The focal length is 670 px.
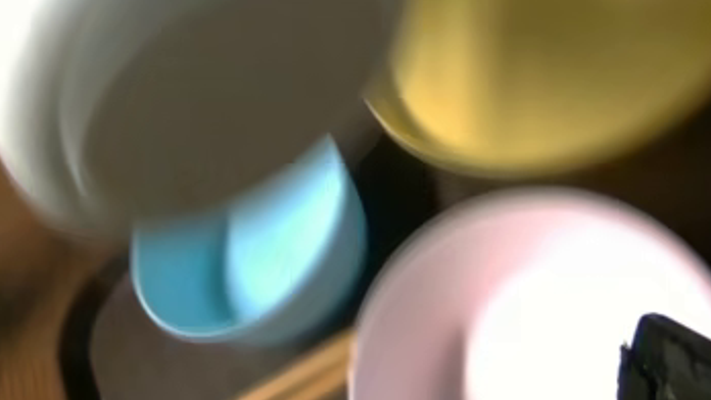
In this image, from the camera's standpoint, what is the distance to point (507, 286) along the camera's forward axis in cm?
25.6

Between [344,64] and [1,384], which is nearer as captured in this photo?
[344,64]

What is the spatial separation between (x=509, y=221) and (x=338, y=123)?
0.157 meters

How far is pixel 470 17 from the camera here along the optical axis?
0.361 meters

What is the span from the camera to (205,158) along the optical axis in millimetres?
85

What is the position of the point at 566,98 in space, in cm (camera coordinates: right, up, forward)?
(9.5, 4.6, 30.7)

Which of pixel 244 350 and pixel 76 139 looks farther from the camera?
pixel 244 350

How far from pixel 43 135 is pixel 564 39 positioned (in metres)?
0.296

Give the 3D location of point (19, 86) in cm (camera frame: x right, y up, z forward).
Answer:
(-3.6, 1.2, 6.7)

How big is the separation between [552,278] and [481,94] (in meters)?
0.116

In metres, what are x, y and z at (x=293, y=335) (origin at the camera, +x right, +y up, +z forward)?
(-0.029, -0.061, 0.306)

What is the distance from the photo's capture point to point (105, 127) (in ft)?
0.238

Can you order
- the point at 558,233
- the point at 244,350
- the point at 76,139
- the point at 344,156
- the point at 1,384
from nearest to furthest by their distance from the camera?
1. the point at 76,139
2. the point at 558,233
3. the point at 244,350
4. the point at 344,156
5. the point at 1,384

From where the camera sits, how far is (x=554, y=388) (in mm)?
252

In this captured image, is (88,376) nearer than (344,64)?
No

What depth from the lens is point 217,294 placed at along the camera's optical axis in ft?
1.138

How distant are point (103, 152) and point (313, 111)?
1.10 inches

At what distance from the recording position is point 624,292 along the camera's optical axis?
230 mm

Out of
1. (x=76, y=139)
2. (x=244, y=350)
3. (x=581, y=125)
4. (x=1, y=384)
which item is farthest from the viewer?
(x=1, y=384)

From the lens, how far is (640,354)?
9.9 cm

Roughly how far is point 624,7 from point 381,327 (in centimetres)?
19.1

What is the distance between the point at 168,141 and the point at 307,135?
0.065 ft

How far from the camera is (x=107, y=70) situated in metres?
0.068
